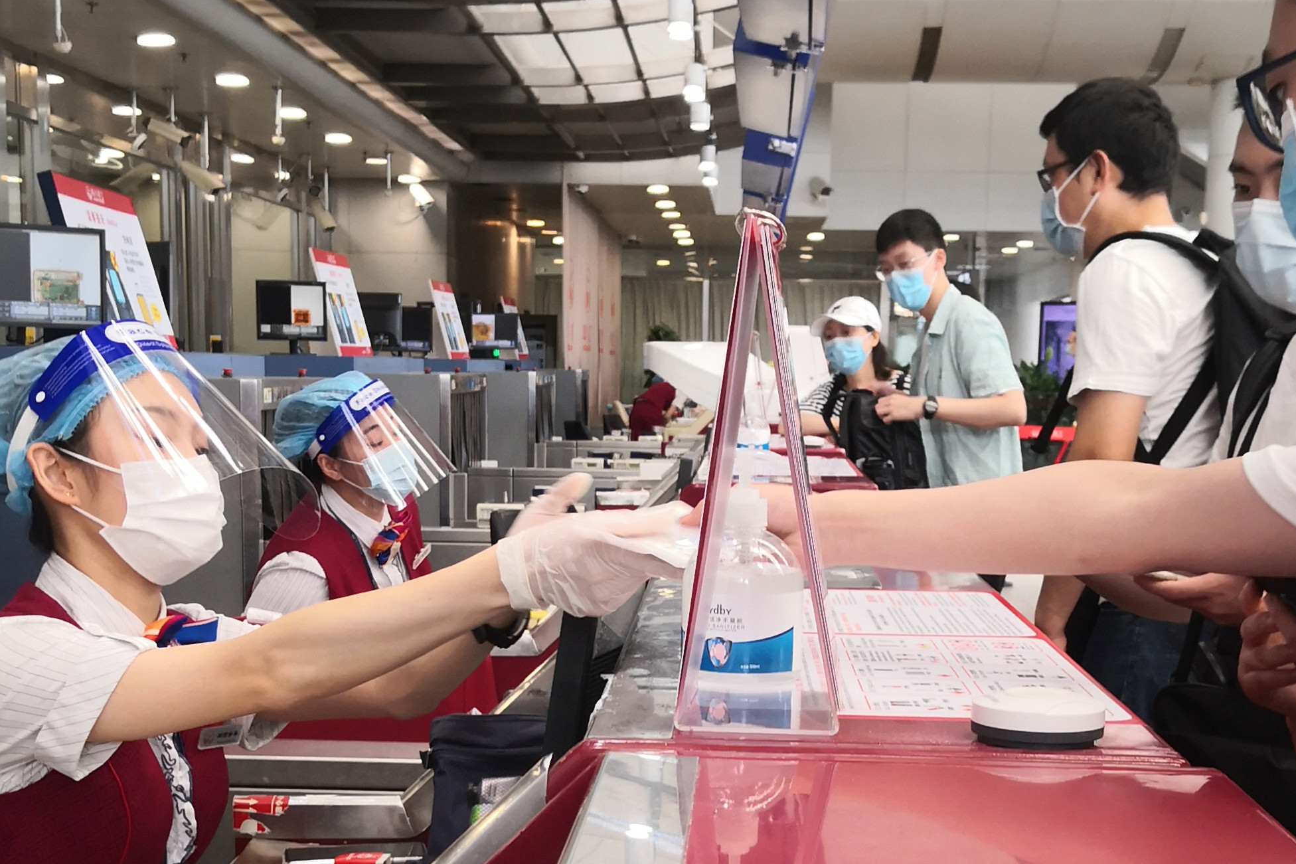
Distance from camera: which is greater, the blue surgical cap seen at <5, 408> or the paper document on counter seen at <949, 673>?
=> The blue surgical cap.
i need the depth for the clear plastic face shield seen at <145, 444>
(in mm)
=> 1226 millimeters.
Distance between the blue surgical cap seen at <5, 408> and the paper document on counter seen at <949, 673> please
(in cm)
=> 76.6 centimeters.
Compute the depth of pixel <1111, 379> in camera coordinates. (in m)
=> 1.680 meters.
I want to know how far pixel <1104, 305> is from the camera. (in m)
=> 1.683 meters.
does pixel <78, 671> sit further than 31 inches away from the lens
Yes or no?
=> Yes.
